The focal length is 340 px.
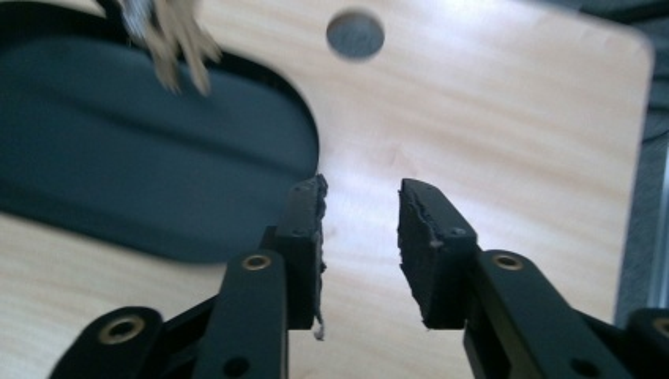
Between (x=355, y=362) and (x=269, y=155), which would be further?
(x=269, y=155)

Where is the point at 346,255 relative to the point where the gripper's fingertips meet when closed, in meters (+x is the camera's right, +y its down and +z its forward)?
(0.000, 0.042, 0.141)

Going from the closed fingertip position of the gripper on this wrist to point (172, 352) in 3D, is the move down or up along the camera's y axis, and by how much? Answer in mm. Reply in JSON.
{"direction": "down", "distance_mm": 23}

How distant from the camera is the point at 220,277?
246 mm

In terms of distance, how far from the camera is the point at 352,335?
0.794 feet

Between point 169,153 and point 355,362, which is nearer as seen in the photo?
point 355,362

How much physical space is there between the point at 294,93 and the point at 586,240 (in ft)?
0.83

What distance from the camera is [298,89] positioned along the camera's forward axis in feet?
0.91

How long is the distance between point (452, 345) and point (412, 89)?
0.651 feet

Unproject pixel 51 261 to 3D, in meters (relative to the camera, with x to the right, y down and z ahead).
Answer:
(-0.203, 0.052, 0.244)

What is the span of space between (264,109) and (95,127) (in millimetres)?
131

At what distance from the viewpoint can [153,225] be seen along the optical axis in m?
0.25

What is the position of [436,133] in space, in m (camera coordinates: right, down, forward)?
(0.082, -0.045, 0.276)

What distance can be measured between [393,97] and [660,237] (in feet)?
3.46

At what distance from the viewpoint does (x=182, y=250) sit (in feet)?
0.82

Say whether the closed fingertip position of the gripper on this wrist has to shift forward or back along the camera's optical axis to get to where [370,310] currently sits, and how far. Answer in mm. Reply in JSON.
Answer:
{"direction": "forward", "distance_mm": 134}

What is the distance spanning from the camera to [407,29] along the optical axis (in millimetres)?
294

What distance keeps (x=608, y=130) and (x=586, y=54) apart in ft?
0.23

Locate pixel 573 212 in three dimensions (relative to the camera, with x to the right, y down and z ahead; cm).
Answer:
(18.8, 1.8, 26.8)

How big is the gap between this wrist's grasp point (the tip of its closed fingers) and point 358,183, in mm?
153

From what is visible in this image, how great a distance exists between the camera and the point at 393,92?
0.28 metres

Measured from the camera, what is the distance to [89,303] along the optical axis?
0.783 feet

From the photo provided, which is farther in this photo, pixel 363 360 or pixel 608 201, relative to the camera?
pixel 608 201

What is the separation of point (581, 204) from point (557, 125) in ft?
0.22

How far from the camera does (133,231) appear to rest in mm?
250
